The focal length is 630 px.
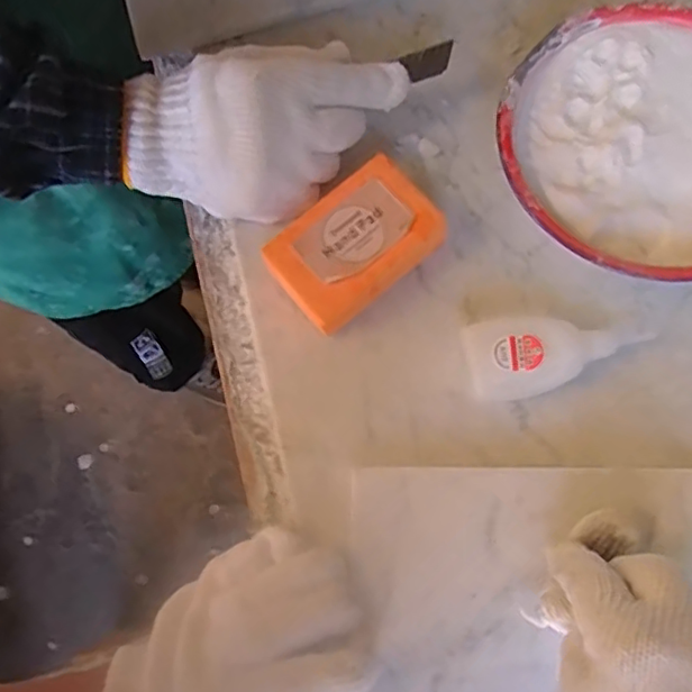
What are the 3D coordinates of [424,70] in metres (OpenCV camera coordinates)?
(0.048, -0.168, 0.384)

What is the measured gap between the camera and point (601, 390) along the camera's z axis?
1.170ft

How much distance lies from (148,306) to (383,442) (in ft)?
2.148

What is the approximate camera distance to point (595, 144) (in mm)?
364

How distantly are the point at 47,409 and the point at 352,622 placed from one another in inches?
42.71

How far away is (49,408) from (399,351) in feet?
3.467

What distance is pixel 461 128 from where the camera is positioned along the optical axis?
0.412 m

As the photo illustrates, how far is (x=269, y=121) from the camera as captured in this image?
13.47 inches

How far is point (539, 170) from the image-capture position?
1.187 ft

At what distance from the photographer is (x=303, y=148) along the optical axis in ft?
1.170

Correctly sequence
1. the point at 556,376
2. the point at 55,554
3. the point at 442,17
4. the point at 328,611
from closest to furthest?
the point at 328,611
the point at 556,376
the point at 442,17
the point at 55,554

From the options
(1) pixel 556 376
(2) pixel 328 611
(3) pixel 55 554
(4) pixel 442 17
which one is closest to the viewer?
(2) pixel 328 611

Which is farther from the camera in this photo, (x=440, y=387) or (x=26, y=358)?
(x=26, y=358)

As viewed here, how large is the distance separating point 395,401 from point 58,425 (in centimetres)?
104.3

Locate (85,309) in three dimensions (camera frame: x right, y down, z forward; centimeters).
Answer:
(-30.4, -4.3, 73.7)

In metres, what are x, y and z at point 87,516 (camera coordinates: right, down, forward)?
(-0.479, 0.315, 1.166)

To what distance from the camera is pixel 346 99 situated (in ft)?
1.192

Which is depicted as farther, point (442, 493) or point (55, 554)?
point (55, 554)

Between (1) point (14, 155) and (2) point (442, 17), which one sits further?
(2) point (442, 17)

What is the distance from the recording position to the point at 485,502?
1.077ft

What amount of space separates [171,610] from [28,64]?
11.71 inches

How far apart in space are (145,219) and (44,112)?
347mm

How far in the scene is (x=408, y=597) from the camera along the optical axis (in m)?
0.318
